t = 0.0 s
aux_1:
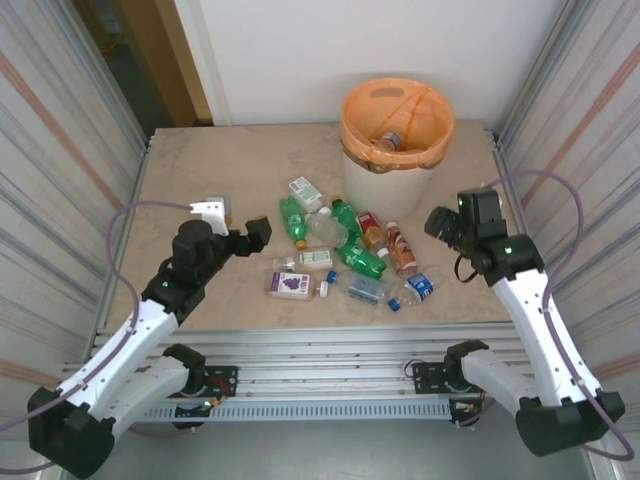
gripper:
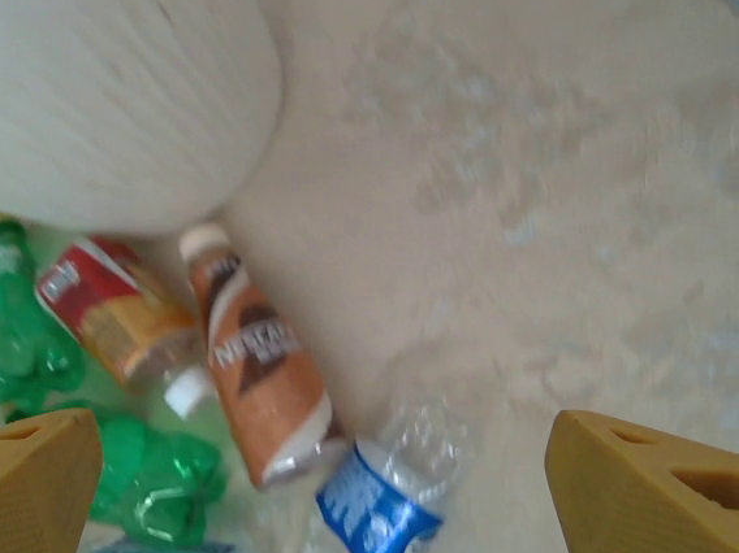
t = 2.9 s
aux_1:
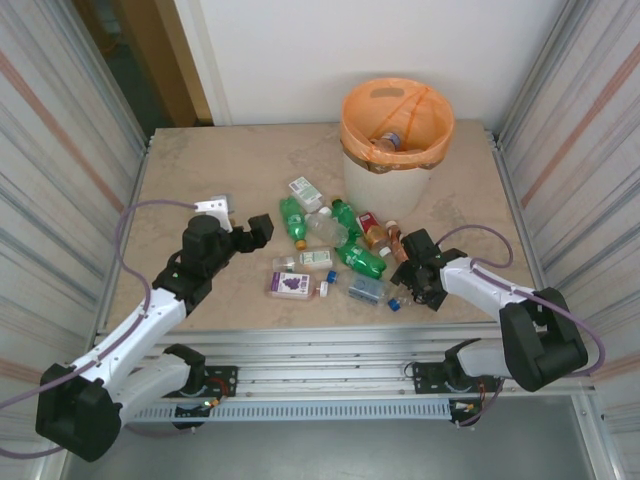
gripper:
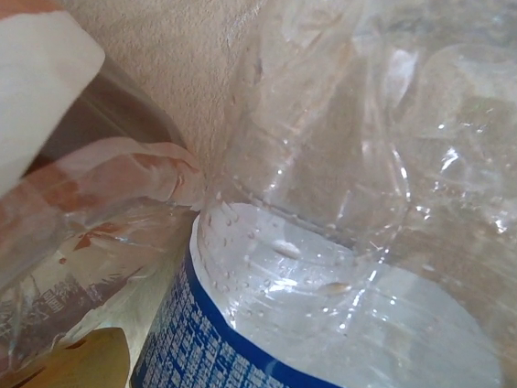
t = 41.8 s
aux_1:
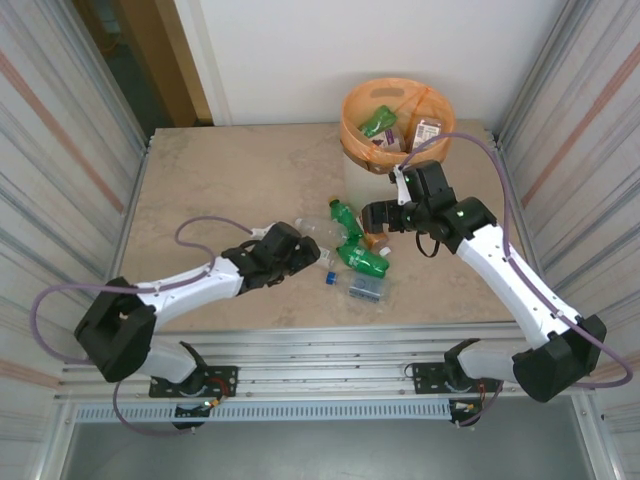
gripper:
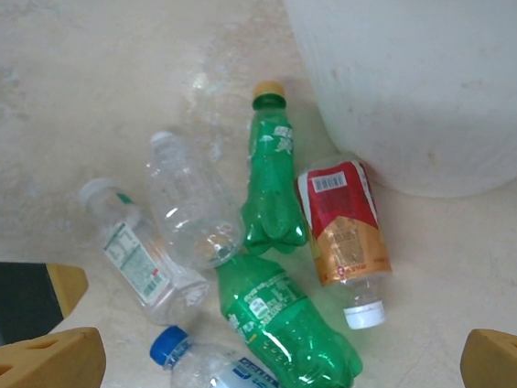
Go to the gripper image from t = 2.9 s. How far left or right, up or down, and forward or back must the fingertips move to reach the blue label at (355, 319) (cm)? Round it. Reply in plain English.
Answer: Should be 1 cm to the right, 4 cm up and 3 cm back.
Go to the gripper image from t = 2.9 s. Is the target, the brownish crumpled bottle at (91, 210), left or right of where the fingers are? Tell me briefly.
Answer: Left, that's it.
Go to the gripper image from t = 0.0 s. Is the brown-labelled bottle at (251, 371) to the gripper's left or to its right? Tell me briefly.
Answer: Left.
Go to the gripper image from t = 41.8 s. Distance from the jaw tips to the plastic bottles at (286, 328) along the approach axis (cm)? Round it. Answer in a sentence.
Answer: The plastic bottles at (286, 328) are 13 cm ahead.
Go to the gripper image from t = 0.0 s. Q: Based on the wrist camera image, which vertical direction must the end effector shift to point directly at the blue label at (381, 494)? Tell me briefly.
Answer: Down, in its own frame.
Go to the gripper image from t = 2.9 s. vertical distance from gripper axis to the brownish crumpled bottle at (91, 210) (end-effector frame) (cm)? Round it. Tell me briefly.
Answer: A correction of 5 cm up.
